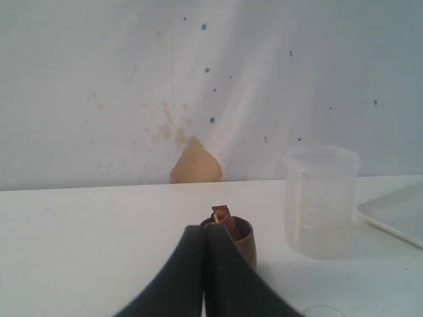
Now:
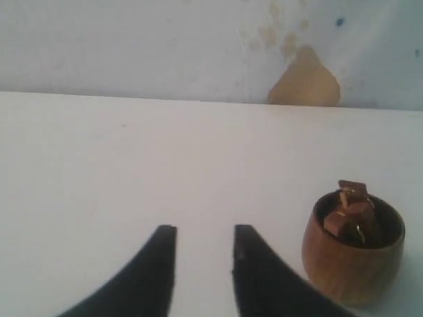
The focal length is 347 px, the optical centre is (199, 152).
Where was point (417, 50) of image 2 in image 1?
[265, 137]
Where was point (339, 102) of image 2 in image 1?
[222, 178]
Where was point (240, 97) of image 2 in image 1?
[148, 178]
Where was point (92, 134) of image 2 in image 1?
[16, 216]
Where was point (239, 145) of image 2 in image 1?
[149, 211]
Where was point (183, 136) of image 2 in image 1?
[102, 209]
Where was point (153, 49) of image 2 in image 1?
[73, 144]
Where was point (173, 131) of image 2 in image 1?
[93, 207]
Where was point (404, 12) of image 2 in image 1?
[251, 113]
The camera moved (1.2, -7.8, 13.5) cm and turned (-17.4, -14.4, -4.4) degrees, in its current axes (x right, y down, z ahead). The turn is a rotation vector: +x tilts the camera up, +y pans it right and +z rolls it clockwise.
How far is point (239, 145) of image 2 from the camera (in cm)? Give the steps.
In image 1: (149, 211)
Lens distortion: small
With the camera's turn undone = (149, 211) rotated by (17.4, 14.4, 4.4) degrees = (237, 104)
Parallax in y = 104 - 145 = -41 px
Pixels from centre = 104 - 152 = -48 px
Depth = (focal length · move down - pixels from centre · move ahead) / parallax = (347 · (-7.8) - (-48) · 13.5) / (-41) = (-2706.6 - (-648)) / (-41) = -2058.6 / (-41) = 50.2 cm
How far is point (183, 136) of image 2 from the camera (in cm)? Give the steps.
In image 1: (102, 209)
Lens distortion: small
With the camera's turn undone = (102, 209) rotated by (17.4, 14.4, 4.4) degrees = (192, 98)
Parallax in y = 98 - 136 = -38 px
Pixels from centre = 98 - 152 = -54 px
Depth = (focal length · move down - pixels from centre · move ahead) / parallax = (347 · (-7.8) - (-54) · 13.5) / (-38) = (-2706.6 - (-729)) / (-38) = -1977.6 / (-38) = 52.0 cm
